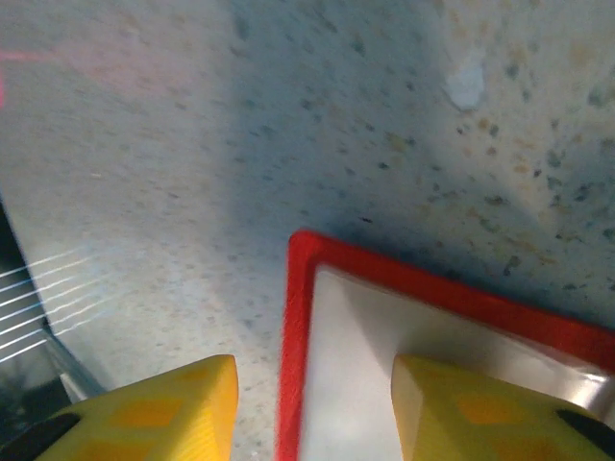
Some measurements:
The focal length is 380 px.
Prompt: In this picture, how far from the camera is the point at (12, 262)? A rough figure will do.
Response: 47 cm

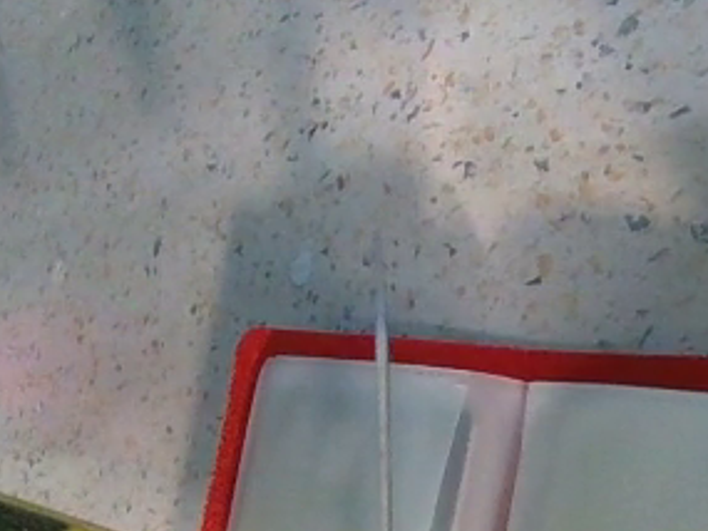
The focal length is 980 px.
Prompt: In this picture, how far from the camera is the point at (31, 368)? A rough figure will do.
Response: 30 cm

